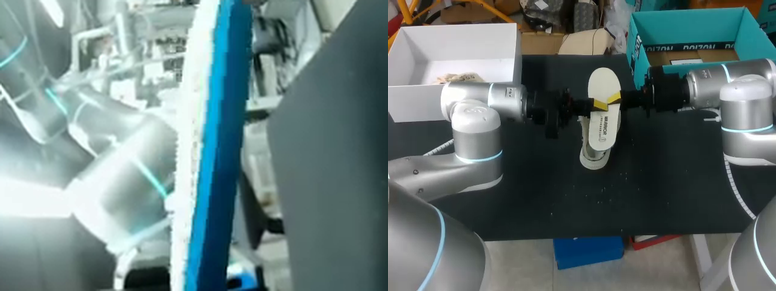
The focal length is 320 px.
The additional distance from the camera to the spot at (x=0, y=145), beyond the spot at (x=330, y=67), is 2.81 m.
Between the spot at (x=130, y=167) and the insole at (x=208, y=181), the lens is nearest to the insole at (x=208, y=181).
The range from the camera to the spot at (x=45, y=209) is 3.12 m.
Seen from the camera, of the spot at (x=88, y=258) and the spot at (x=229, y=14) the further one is the spot at (x=88, y=258).
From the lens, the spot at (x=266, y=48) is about 2.24 m away.
